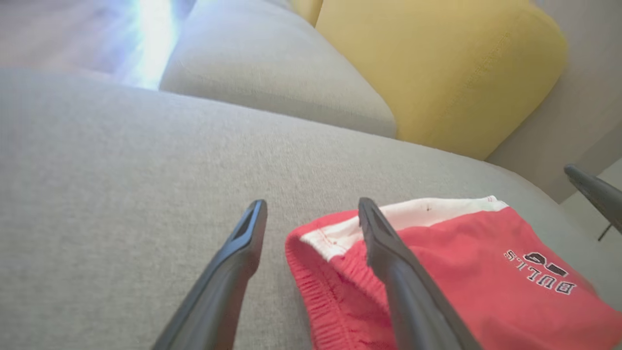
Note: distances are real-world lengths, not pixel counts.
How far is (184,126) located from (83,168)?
0.094 m

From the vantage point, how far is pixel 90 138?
0.603 feet

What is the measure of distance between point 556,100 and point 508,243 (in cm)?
63.4

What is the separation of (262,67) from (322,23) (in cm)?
98.1

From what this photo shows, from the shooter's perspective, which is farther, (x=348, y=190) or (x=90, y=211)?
(x=348, y=190)

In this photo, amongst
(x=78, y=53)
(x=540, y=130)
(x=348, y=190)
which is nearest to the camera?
(x=348, y=190)

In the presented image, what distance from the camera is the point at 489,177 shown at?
434 millimetres

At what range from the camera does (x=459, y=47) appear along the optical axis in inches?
21.38

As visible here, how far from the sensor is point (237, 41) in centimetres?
54.6

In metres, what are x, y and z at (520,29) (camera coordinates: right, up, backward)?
(0.440, 0.328, -0.472)

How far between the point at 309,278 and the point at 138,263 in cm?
9.8

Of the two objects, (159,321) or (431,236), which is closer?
(159,321)

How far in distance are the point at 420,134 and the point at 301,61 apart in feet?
1.201

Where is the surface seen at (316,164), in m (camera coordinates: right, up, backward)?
(0.005, 0.023, -0.259)

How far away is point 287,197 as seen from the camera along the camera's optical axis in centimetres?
20.6

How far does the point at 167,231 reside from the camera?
0.491ft

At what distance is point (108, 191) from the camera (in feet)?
0.509

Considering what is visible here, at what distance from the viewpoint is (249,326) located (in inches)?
5.05

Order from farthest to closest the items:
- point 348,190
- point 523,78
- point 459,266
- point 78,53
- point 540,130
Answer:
point 78,53, point 540,130, point 523,78, point 348,190, point 459,266

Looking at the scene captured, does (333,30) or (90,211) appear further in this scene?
(333,30)

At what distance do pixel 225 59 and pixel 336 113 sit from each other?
0.256 meters

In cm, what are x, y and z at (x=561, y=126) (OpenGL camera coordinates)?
(65.4, 15.4, -58.8)

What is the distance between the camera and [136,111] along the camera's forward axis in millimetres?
228
